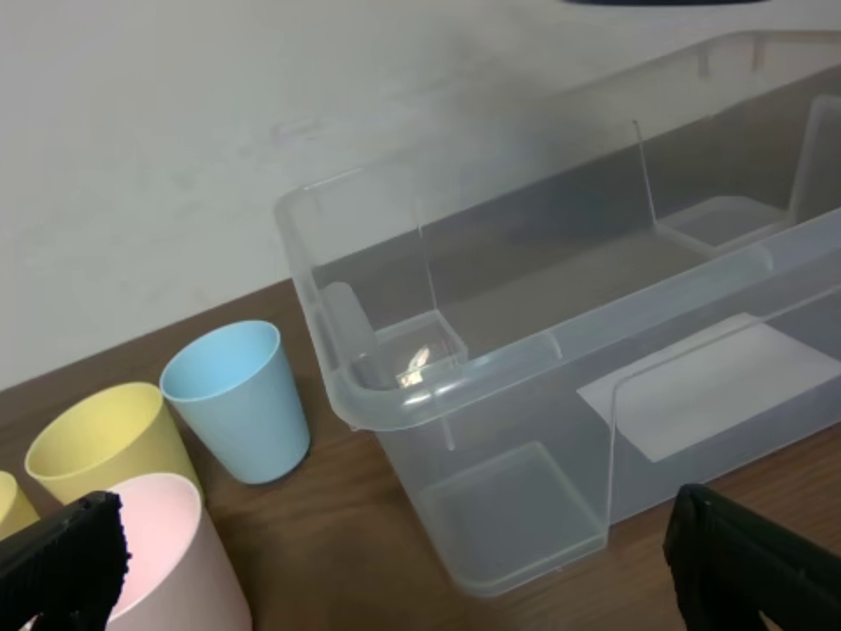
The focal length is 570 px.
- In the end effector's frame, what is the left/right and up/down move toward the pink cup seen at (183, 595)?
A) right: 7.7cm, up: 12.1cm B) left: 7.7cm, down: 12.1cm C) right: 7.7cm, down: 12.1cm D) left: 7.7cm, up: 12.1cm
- B) left: 7.7cm, down: 12.1cm
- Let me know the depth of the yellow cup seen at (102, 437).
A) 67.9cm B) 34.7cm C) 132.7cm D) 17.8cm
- B) 34.7cm
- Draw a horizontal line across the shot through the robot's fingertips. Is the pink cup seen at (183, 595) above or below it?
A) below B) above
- A) below
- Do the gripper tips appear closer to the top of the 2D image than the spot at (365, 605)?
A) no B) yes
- B) yes
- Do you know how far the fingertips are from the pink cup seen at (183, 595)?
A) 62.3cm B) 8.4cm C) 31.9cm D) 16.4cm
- D) 16.4cm
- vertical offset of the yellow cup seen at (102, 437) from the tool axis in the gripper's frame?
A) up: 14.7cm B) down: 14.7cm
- B) down: 14.7cm
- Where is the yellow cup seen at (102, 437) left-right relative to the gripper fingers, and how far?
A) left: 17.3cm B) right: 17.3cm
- A) left: 17.3cm
